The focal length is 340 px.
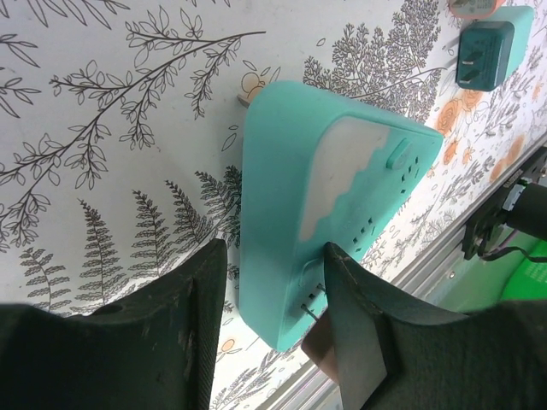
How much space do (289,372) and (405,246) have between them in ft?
0.48

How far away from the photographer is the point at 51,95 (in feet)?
0.32

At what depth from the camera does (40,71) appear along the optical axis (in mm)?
93

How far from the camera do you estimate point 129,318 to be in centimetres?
6.3

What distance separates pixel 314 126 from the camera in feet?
0.34

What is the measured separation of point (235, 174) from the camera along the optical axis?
151mm

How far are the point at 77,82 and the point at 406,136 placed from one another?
132 mm

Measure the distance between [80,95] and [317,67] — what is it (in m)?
0.10

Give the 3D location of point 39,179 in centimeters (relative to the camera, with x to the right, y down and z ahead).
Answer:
(-7.2, -0.8, 10.3)

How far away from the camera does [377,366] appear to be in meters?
0.07

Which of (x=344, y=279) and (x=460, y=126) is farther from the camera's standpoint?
(x=460, y=126)

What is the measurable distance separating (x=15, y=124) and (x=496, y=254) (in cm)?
59.9

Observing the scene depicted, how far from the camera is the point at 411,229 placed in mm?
293

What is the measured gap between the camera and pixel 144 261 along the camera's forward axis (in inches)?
5.46

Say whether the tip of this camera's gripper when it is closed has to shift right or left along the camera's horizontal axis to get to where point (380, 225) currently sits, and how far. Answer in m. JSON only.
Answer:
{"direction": "right", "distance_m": 0.060}

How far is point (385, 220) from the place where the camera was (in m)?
0.19

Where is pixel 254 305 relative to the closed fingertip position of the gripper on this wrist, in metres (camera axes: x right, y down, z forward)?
(-0.009, 0.032, 0.021)

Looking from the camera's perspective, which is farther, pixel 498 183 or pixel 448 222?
pixel 498 183

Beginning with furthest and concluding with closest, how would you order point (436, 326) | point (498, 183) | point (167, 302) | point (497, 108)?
point (498, 183) > point (497, 108) > point (167, 302) > point (436, 326)

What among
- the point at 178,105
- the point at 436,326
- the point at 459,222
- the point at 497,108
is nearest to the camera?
the point at 436,326

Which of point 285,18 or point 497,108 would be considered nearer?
point 285,18

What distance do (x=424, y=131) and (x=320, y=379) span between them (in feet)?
0.79

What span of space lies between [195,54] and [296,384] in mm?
262

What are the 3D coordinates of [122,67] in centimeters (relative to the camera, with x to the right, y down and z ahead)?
(-4.7, -4.4, 10.5)

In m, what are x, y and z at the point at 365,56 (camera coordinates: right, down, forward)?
(0.049, -0.077, 0.172)

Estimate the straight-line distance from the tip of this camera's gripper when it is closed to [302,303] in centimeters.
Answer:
3.4

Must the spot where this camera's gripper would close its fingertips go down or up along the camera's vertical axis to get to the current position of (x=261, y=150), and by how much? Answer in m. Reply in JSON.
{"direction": "up", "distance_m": 0.038}
